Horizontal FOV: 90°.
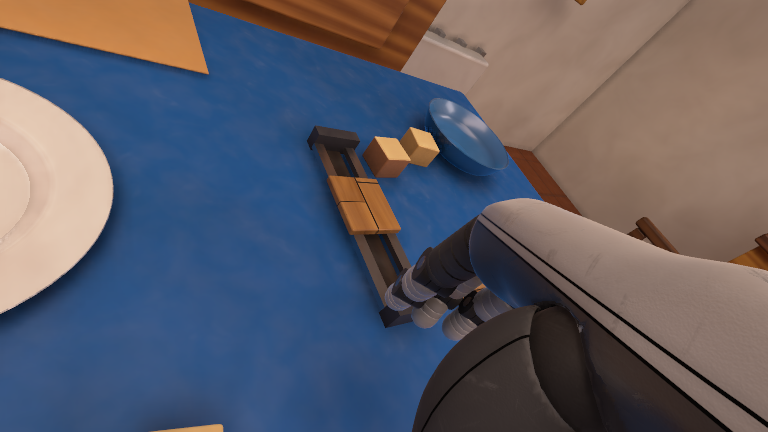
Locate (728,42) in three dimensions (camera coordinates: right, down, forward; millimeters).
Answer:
(2299, -1158, 2580)

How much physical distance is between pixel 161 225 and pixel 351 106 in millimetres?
444

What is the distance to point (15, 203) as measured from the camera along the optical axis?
32.2 cm

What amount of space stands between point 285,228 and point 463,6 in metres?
1.98

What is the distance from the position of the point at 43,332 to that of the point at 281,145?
1.137 ft

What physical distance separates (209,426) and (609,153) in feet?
11.58

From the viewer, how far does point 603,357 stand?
0.263 feet

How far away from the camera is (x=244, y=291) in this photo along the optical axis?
0.39 metres

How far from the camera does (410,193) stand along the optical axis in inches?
25.85

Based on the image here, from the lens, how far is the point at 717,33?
103.28 inches

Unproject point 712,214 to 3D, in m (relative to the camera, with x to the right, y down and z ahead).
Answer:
(2.244, -0.010, 2.641)

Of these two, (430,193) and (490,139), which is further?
(490,139)

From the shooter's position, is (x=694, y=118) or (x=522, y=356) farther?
(x=694, y=118)

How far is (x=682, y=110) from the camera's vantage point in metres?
2.77

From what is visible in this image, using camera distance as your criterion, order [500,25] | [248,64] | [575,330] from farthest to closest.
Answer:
[500,25], [248,64], [575,330]

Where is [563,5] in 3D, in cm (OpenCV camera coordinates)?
(106.4, -124.8, 229.2)

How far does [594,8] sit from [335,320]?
280.2 centimetres

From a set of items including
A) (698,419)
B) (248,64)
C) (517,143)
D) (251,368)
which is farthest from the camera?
(517,143)

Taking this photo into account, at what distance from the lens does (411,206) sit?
634 millimetres

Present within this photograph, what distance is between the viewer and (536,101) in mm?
3005

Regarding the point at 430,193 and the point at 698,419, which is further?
the point at 430,193

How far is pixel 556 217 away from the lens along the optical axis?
0.417 feet

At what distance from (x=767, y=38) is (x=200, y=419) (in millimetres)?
3572
